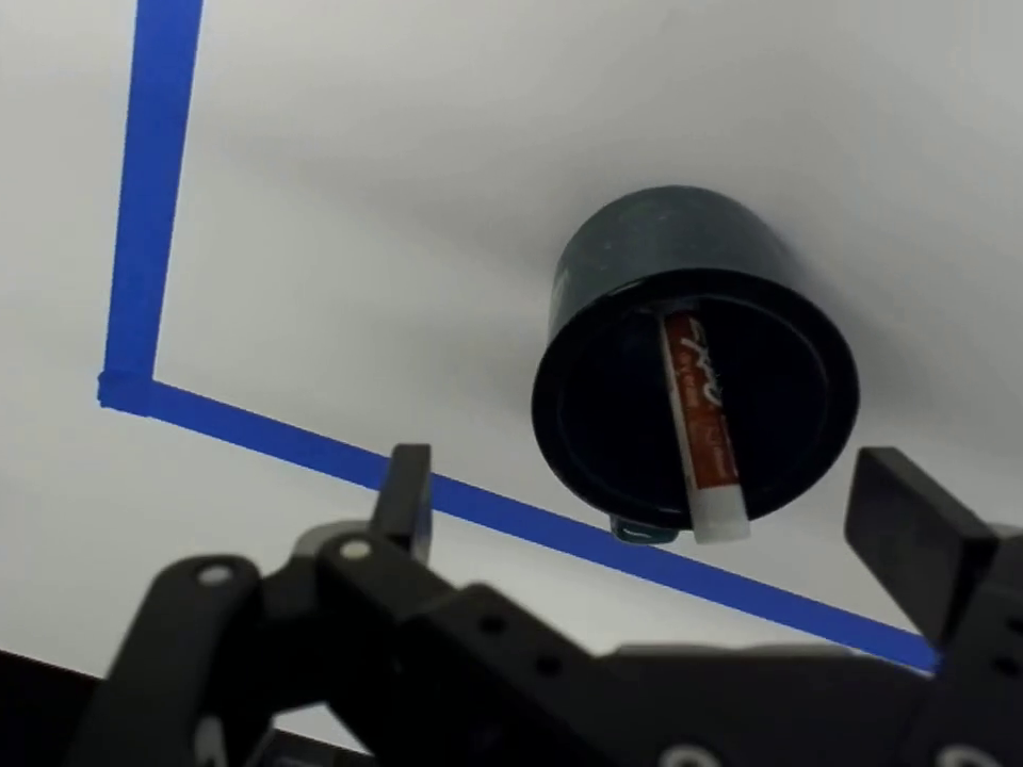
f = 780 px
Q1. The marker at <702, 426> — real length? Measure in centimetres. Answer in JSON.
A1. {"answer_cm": 8.1}

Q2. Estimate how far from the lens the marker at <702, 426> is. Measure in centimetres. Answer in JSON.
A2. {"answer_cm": 26.6}

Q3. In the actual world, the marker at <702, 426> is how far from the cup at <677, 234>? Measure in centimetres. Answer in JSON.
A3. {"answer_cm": 6.5}

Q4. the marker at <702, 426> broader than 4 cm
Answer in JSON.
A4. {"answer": false}

